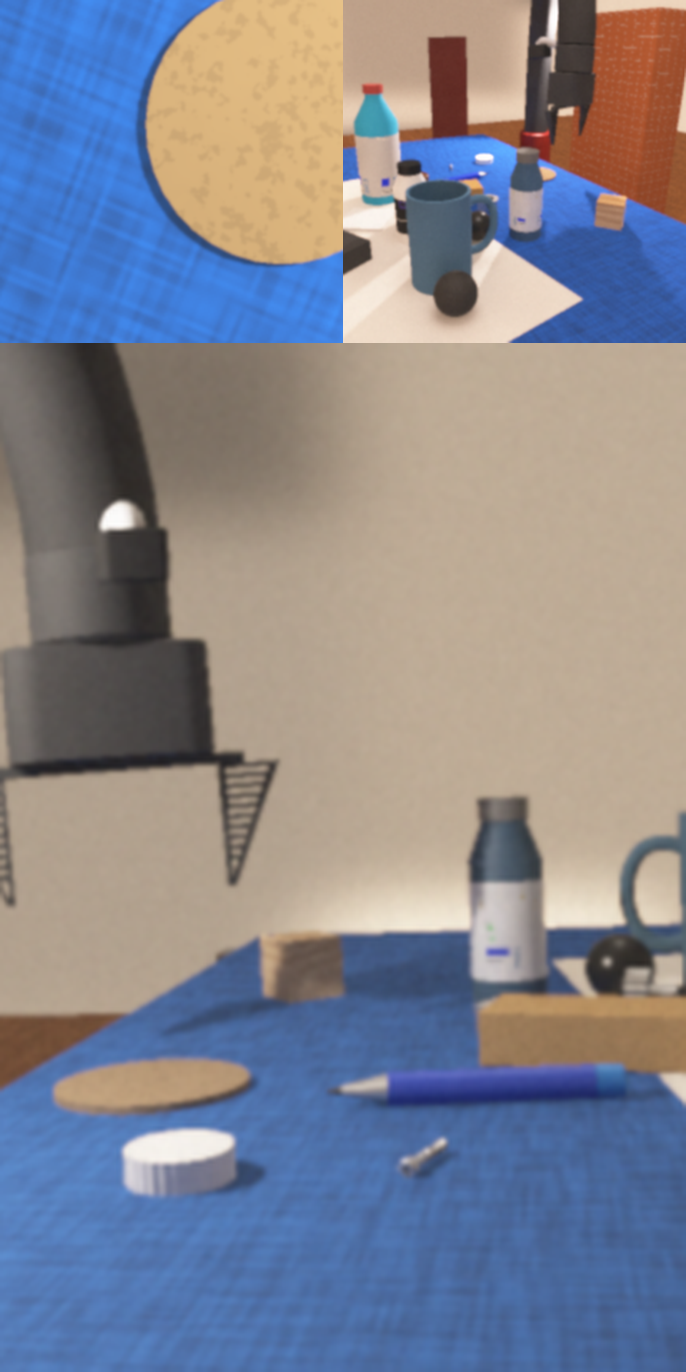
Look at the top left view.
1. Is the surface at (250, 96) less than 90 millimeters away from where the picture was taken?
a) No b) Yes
a
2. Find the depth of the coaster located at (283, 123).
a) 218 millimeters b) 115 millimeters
a
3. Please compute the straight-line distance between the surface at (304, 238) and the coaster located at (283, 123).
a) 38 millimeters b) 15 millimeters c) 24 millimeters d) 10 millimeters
a
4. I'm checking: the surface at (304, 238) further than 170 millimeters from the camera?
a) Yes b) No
a
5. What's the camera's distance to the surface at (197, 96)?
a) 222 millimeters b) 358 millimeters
a
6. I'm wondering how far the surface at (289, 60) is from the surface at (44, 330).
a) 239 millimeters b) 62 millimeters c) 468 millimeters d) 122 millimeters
d
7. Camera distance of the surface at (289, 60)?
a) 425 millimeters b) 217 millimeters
b
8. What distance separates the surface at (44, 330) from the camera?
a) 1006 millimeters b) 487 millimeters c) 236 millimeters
c
